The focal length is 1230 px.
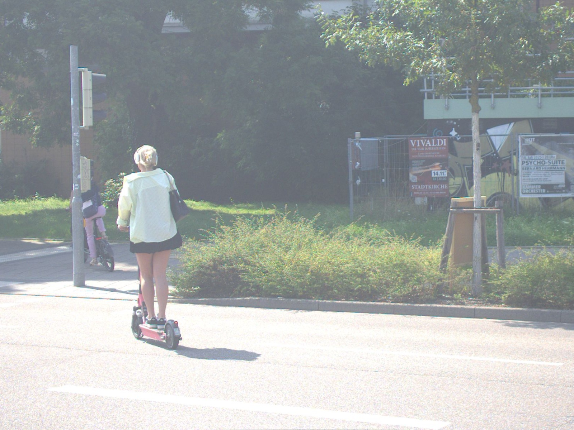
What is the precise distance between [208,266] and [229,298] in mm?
513

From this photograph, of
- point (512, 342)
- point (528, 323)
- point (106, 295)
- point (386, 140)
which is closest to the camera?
point (512, 342)

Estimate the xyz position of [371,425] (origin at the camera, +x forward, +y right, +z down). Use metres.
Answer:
(7.99, 0.55, 1.36)

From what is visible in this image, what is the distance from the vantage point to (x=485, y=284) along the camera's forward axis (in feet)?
49.4

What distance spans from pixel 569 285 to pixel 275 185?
27022 mm

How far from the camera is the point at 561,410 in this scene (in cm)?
850

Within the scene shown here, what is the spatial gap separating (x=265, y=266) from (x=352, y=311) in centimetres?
148

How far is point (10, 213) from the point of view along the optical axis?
33.7 metres

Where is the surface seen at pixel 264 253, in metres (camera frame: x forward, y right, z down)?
(16.10, -0.29, 0.51)

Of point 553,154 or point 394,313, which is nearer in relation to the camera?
point 394,313

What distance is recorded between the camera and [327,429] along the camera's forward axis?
7853 mm

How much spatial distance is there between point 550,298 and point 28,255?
38.9 ft

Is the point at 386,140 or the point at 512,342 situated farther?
the point at 386,140

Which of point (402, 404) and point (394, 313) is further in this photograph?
point (394, 313)

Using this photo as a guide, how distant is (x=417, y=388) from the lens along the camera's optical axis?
946 centimetres

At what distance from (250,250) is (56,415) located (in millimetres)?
7952

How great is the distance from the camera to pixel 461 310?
14.2m

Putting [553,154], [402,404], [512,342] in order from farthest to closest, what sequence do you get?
1. [553,154]
2. [512,342]
3. [402,404]

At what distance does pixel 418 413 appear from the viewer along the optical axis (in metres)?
8.40

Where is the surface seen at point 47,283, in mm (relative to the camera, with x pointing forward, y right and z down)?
(18563, -3613, 1035)

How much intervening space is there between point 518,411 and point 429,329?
15.4ft

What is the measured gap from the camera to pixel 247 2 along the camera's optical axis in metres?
26.7

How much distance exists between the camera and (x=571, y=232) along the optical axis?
21836mm
